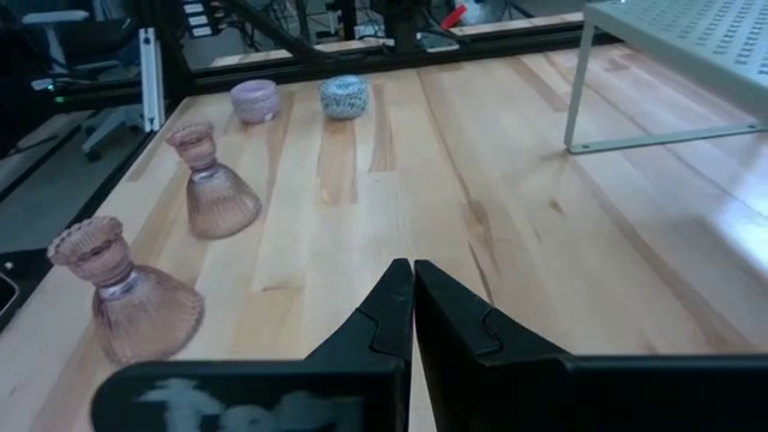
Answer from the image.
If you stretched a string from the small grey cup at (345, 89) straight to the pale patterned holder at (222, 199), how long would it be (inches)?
8.6
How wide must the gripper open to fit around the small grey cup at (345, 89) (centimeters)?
5.9
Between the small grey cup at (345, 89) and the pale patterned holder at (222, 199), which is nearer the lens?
pale patterned holder
